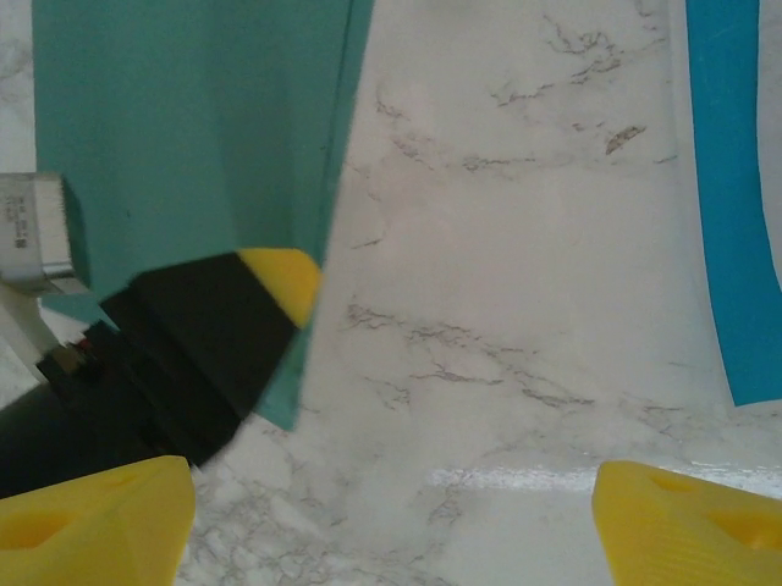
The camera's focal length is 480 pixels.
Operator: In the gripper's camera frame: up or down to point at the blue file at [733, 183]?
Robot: It has to go up to point at the blue file at [733, 183].
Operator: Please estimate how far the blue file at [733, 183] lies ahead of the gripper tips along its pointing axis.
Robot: Close to 9.4cm.
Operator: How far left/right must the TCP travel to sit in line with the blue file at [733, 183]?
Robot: Should be 11.5cm right.
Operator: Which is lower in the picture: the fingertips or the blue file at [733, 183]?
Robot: The fingertips are lower in the picture.
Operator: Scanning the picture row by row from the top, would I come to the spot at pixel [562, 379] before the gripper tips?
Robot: Yes.
